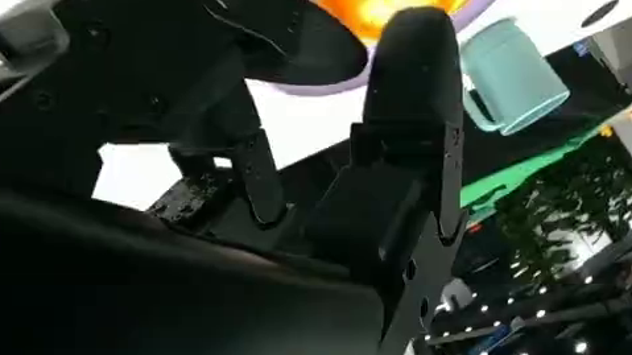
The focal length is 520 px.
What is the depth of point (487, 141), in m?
1.005
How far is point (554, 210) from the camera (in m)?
4.132
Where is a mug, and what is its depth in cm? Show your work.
Pixel: (519, 89)
Endpoints: (474, 35), (532, 123)
Span in pixels = √((532 - 474)² + (123 - 35)²) = 105 px
True span ≈ 10.9 cm
Distance from the camera = focal length · true span / span in pixels = 520 · 10.9 / 105 = 54.0 cm
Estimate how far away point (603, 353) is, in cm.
457.0
